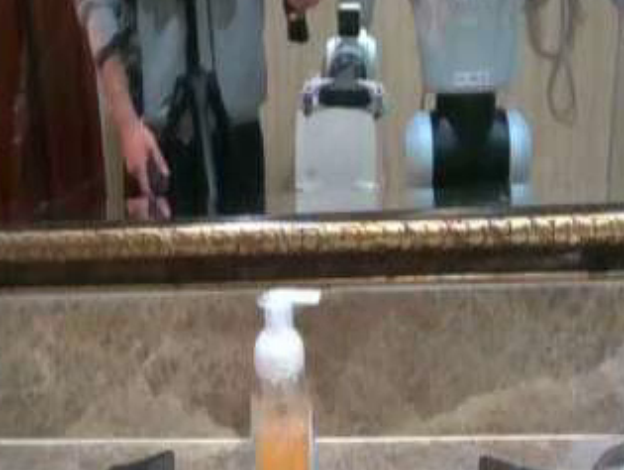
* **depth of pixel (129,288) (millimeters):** 515
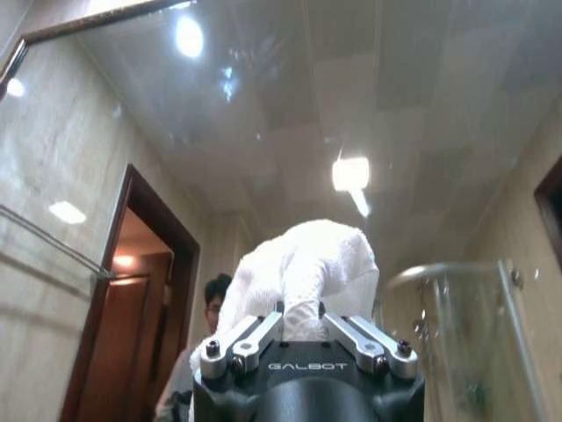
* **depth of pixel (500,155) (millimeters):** 1596
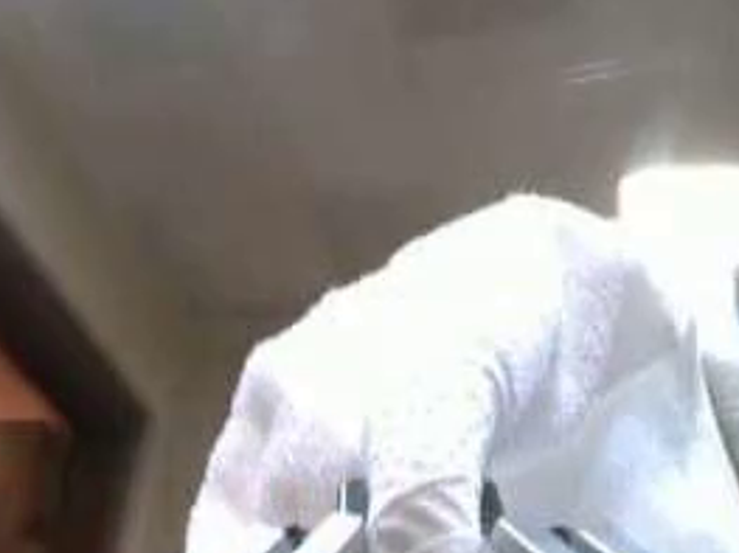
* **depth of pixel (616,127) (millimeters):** 1364
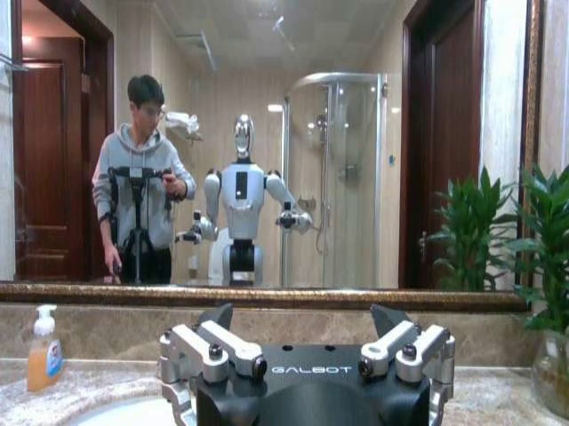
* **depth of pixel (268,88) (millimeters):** 2653
